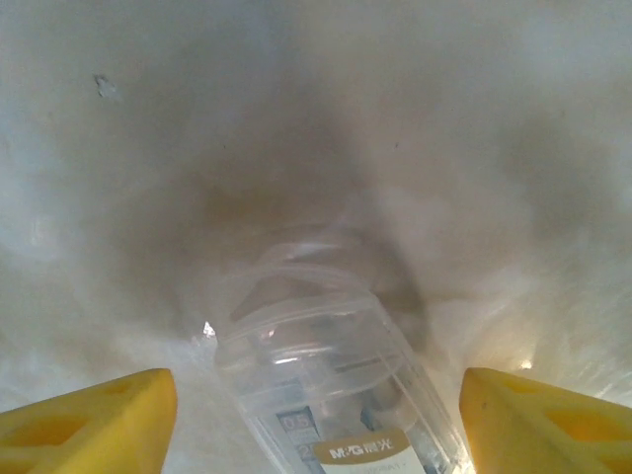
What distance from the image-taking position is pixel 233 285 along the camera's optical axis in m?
0.093

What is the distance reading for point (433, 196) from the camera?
3.02 inches

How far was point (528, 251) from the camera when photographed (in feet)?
0.257

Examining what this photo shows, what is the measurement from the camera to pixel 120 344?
0.107 m

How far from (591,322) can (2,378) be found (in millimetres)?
165

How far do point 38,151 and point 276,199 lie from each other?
55mm

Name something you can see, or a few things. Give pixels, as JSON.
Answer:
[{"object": "clear plastic case", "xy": [326, 396]}]

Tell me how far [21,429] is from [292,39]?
0.081m

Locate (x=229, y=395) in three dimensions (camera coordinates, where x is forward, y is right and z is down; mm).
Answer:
(109, -24, 43)

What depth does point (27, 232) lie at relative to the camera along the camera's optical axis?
0.315 feet

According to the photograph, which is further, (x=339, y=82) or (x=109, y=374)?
(x=109, y=374)

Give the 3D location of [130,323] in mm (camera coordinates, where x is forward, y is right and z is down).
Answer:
(103, -50, 22)

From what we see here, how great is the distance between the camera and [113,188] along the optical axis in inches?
3.42

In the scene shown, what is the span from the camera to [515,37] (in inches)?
2.49

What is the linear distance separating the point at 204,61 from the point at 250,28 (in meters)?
0.011

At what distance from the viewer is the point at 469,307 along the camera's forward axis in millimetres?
86

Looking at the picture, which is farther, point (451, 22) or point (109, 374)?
point (109, 374)

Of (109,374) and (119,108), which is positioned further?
(109,374)
